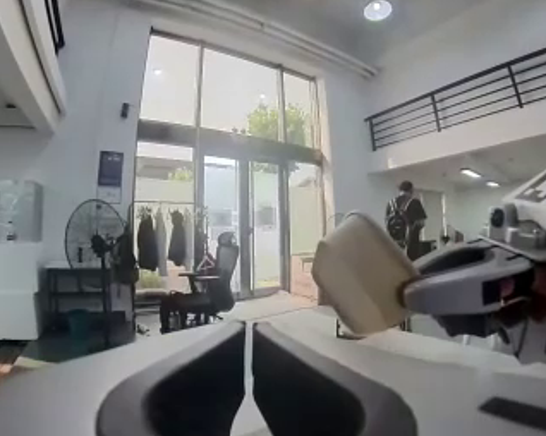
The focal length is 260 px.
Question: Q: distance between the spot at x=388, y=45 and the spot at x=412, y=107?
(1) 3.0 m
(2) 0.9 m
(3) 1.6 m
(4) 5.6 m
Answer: (3)

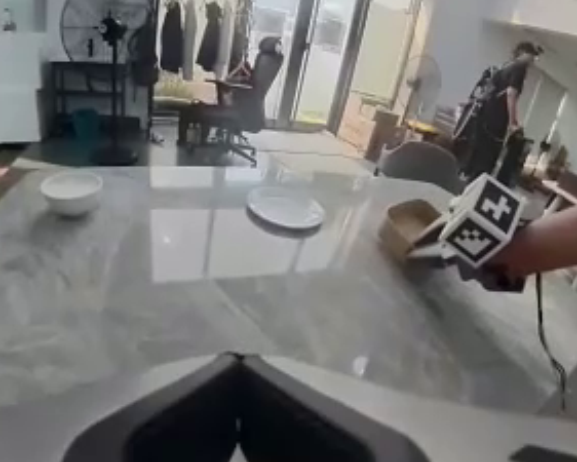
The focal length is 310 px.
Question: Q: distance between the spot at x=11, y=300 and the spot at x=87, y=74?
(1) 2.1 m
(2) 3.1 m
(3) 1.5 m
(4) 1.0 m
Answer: (2)

